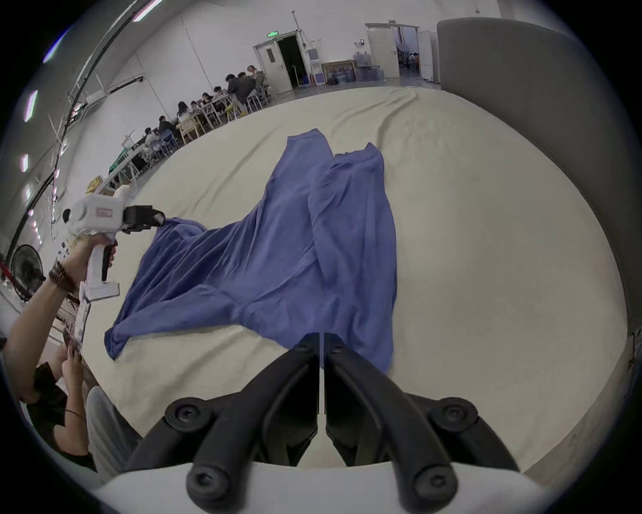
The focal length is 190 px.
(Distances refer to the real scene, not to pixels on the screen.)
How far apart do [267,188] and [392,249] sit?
232 millimetres

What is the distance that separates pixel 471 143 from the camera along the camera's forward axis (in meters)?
0.304

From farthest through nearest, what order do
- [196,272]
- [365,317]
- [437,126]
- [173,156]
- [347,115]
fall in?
[173,156] > [347,115] > [437,126] > [196,272] > [365,317]

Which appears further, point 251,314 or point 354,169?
point 354,169

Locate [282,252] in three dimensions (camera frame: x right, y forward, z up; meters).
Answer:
(-0.047, 0.231, 0.006)

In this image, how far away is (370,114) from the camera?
46.1cm

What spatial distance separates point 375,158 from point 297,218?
0.183 meters

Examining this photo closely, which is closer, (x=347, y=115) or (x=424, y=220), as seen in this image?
(x=424, y=220)

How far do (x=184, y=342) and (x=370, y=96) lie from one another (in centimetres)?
101.9

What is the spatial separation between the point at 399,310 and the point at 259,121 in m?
0.922

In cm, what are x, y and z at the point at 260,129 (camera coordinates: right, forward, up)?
(-22.6, 59.2, 48.2)

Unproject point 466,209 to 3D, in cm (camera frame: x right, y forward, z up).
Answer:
(20.6, 21.2, 6.8)

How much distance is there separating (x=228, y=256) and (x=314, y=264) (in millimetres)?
132

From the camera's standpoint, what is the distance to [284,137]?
465 millimetres

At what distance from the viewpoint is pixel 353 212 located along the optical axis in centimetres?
24.2

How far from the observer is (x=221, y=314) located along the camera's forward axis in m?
0.201

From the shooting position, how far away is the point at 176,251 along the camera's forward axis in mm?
298

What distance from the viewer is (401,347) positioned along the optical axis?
0.150 m

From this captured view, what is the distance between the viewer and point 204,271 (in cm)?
25.1

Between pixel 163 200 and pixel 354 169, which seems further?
pixel 163 200

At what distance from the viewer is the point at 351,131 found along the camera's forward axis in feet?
1.307

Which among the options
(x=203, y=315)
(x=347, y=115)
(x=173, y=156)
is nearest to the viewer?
(x=203, y=315)

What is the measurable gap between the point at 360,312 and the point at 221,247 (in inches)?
8.53
